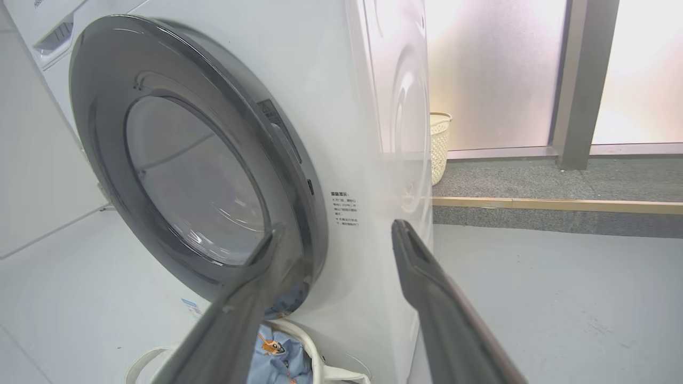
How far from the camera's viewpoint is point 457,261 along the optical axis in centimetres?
85.7

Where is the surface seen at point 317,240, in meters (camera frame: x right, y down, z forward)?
(-0.028, 0.064, 0.337)

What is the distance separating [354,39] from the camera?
0.242 metres

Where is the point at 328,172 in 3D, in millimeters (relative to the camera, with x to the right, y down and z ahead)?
(-12, -23, 313)

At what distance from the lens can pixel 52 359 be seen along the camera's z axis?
2.502 feet

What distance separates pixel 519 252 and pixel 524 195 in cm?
20.4

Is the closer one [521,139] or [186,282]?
[186,282]

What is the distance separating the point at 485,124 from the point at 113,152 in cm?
125.4

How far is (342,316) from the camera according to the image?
44.1 centimetres

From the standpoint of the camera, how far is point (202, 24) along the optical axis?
0.286 metres

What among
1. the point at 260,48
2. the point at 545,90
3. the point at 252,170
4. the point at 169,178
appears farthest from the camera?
the point at 545,90

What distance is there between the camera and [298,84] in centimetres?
27.7

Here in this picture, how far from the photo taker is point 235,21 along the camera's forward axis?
27.1 cm

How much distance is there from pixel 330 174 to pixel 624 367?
0.730 m

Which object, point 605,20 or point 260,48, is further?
point 605,20

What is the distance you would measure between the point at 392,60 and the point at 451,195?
0.768m

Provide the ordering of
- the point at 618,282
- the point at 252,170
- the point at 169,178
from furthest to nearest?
the point at 618,282
the point at 169,178
the point at 252,170

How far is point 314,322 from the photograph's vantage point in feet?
1.585

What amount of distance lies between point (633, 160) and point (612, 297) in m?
0.655

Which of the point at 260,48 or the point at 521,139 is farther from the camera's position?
the point at 521,139

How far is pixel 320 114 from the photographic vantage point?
283mm

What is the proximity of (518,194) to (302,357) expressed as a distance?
87.5 centimetres

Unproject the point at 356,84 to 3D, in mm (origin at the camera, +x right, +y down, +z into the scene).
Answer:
(17, -104, 257)
